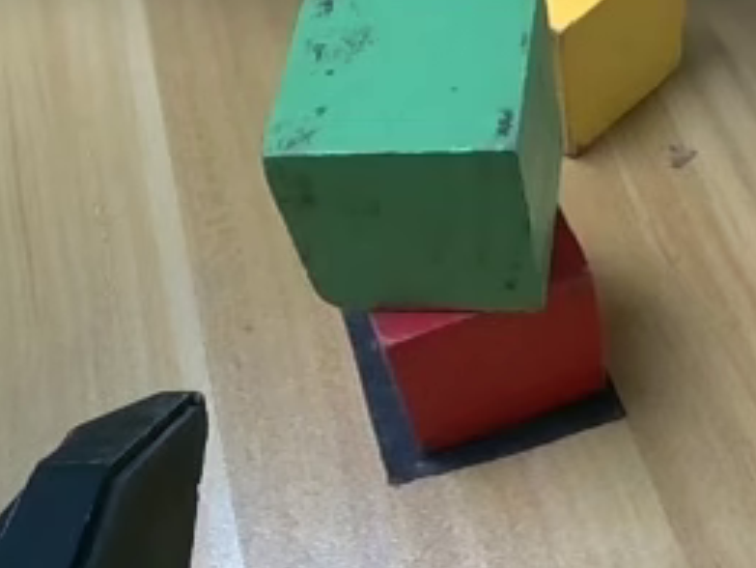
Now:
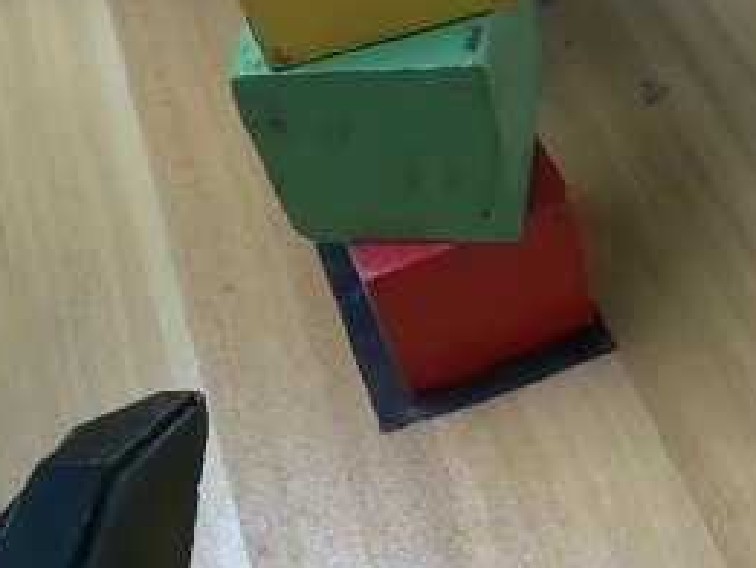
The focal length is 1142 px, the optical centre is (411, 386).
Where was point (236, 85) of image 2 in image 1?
[263, 151]
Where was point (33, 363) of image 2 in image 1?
[53, 391]
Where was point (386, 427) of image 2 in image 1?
[394, 480]
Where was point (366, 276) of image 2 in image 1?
[385, 342]
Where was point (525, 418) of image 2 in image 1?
[531, 480]
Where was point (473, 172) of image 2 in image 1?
[491, 245]
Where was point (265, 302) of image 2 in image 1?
[283, 345]
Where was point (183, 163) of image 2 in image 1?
[212, 199]
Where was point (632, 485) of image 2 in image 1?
[632, 555]
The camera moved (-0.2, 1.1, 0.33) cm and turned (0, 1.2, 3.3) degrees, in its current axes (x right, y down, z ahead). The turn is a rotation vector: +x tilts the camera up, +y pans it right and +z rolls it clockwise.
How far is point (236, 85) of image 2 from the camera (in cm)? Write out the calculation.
In image 1: (263, 151)
Lens distortion: small
Corrected for the turn = (263, 151) rotated by (0, -1.2, -3.3) degrees = (225, 160)
Parallax in y = 160 - 85 = 75 px
Pixels from centre = 160 - 386 = -226 px
Depth = (focal length * move down - pixels from centre * move ahead) / parallax = (1142 * 1.1 - (-226) * 0.33) / 75 = (1256.2 - (-74.58)) / 75 = 1330.78 / 75 = 17.7 cm
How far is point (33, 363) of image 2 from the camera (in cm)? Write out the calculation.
In image 1: (53, 391)
Lens distortion: small
Corrected for the turn = (53, 391) rotated by (0, -1.2, -3.3) degrees = (27, 412)
Parallax in y = 412 - 363 = 49 px
Pixels from centre = 412 - 386 = 26 px
Depth = (focal length * move down - pixels from centre * move ahead) / parallax = (1142 * 1.1 - 26 * 0.33) / 49 = (1256.2 - 8.58) / 49 = 1247.62 / 49 = 25.5 cm
